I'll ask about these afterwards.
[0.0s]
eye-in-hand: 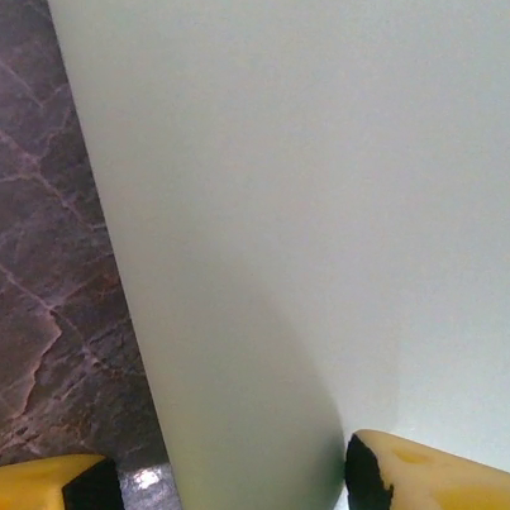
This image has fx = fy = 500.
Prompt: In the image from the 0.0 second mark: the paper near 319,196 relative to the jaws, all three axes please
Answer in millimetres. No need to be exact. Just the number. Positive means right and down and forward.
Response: [18, -46, 17]

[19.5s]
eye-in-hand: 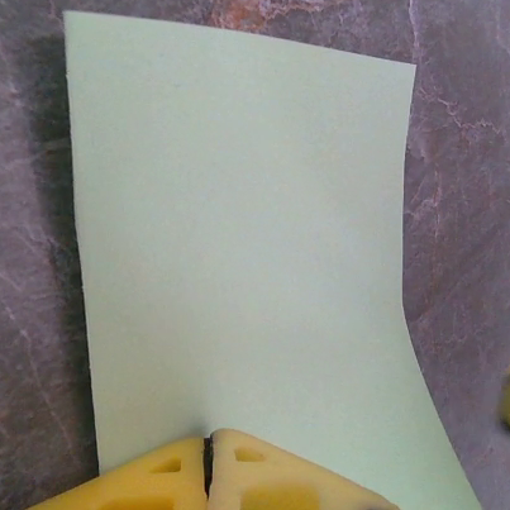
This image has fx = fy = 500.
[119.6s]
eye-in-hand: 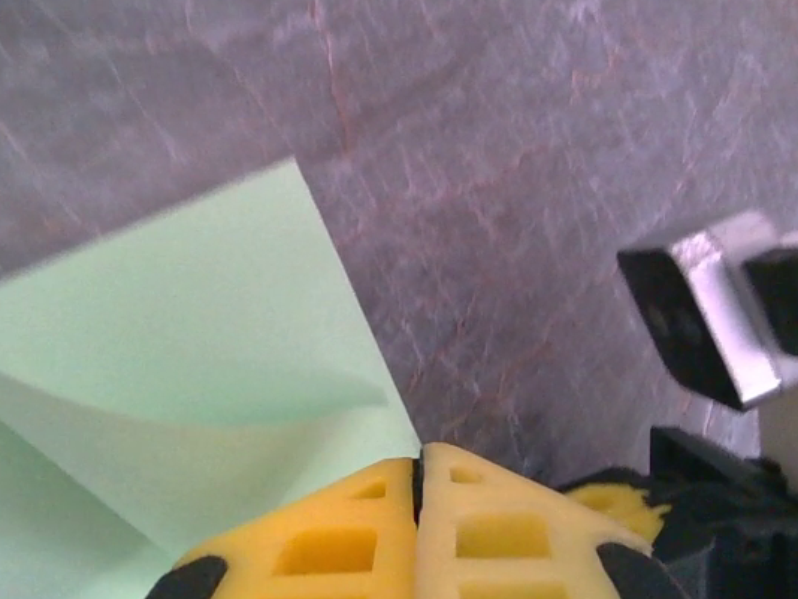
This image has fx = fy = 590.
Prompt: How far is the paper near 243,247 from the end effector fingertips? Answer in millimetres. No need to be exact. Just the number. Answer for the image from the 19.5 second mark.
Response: 40

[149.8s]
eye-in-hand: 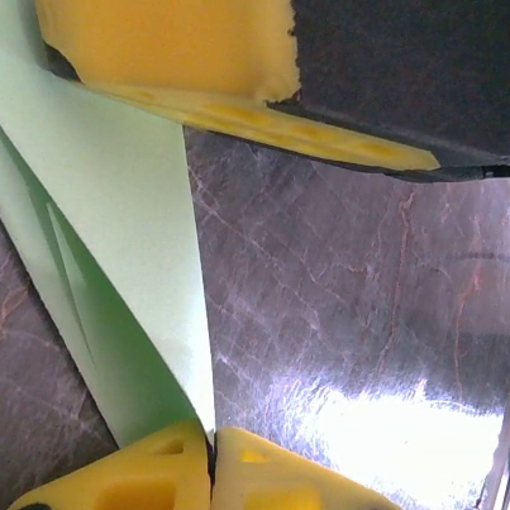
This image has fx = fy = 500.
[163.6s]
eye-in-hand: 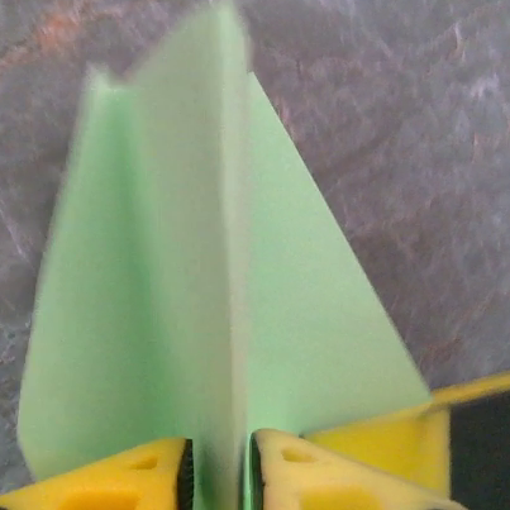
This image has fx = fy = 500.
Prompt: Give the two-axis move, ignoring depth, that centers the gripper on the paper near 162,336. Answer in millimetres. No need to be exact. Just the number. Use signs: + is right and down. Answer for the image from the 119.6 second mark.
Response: [-49, -13]

